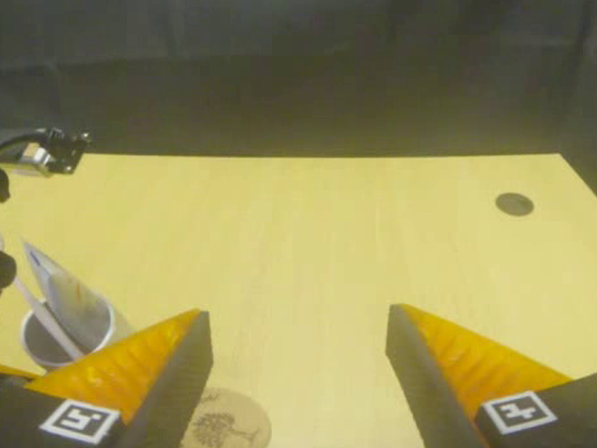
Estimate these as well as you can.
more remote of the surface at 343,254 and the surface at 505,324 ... The surface at 343,254.
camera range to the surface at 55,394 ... 8.8 cm.
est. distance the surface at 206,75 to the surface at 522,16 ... 48.2 cm.
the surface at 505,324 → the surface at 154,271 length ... 35.5 cm.
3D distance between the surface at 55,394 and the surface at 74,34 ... 72.7 cm.
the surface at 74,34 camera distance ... 58.1 cm.
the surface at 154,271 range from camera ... 43.3 cm.
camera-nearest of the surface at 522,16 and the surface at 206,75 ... The surface at 522,16.
